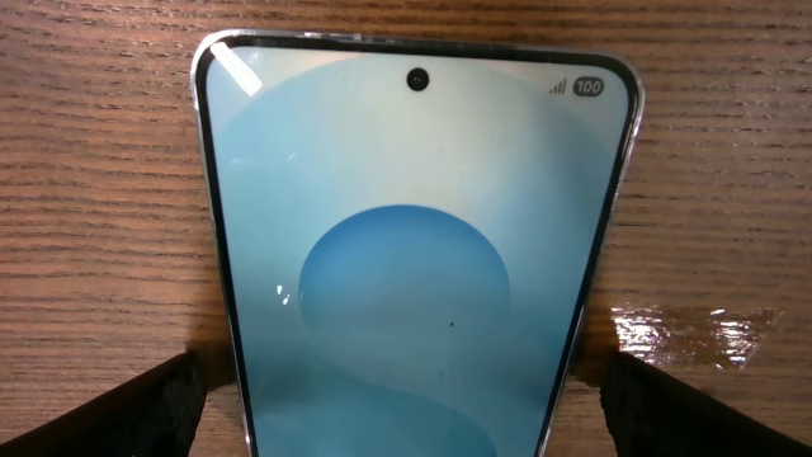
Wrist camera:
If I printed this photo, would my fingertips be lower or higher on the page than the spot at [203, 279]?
In the photo, the fingertips appear lower than the spot at [203, 279].
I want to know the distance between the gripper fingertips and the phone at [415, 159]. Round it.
The phone at [415, 159] is 5 cm away.
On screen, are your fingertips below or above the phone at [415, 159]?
The fingertips appear below the phone at [415, 159] in the camera image.
